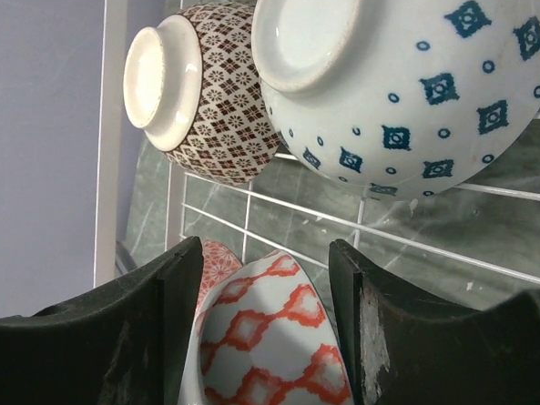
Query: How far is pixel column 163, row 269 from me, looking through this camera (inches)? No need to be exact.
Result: 4
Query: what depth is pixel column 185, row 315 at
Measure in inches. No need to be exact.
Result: 5
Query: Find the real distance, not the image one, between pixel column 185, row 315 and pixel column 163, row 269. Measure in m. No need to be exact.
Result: 0.02
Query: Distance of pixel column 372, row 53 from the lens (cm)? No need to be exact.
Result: 10
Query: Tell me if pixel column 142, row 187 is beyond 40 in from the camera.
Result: no
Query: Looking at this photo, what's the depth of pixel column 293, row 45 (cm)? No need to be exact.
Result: 11
